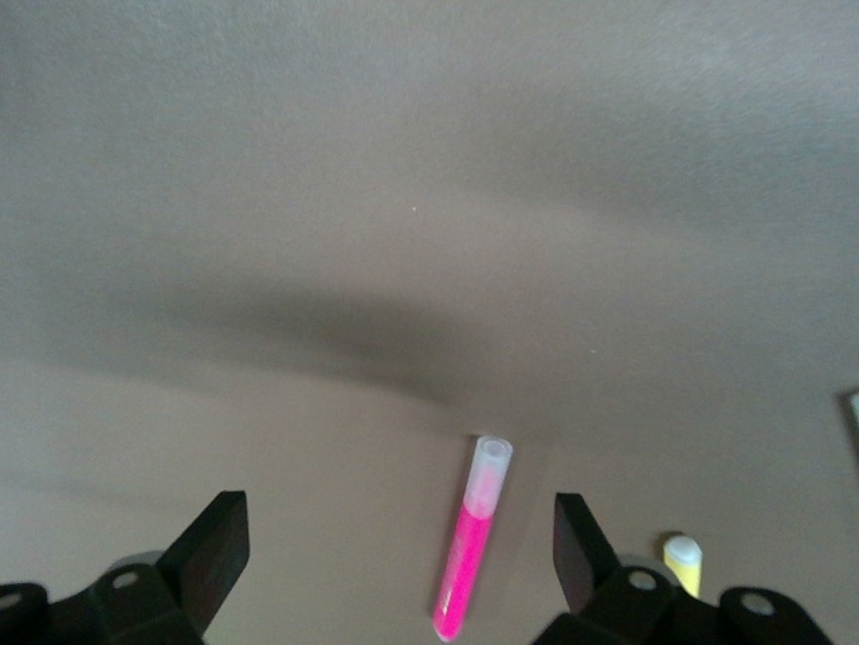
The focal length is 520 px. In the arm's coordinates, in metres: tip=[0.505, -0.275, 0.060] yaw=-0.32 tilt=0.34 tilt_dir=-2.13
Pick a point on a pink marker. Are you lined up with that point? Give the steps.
Pink marker: pixel (493, 453)
Going straight down, the gripper lands at: (420, 417)
Gap right in the image ≈ 0.031 m
Gap up in the image ≈ -0.016 m
Image right, in the arm's axes = (cos(yaw), sin(yaw)) = (cos(-0.32), sin(-0.32)) = (0.949, -0.315)
Image up, in the arm's axes = (-sin(yaw), cos(yaw)) = (0.315, 0.949)
Move = gap right × image right + gap up × image up = 0.031 × (0.949, -0.315) + (-0.016) × (0.315, 0.949) = (0.024, -0.025) m
Goal = tip + move = (0.505, -0.275) + (0.024, -0.025) = (0.529, -0.300) m
Length of the move = √(0.024² + (-0.025)²) = 0.035 m
Lined up (within 0.02 m)? 0.035 ≥ 0.02, so no
